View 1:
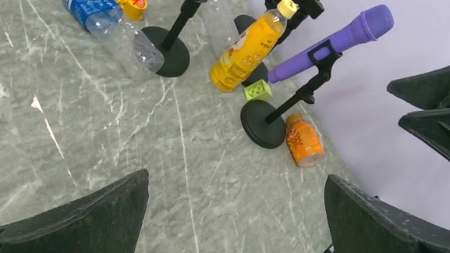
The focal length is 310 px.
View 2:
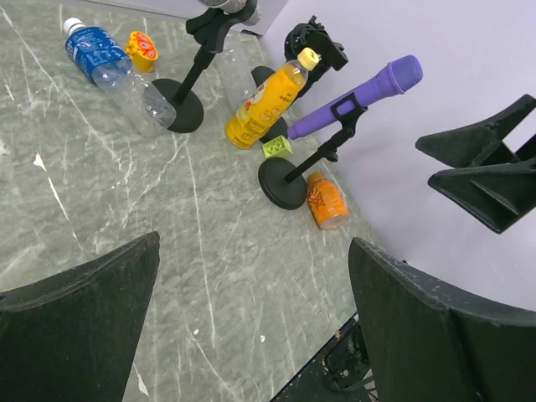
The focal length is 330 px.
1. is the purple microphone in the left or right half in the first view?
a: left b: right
b: right
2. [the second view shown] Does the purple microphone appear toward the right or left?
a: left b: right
b: right
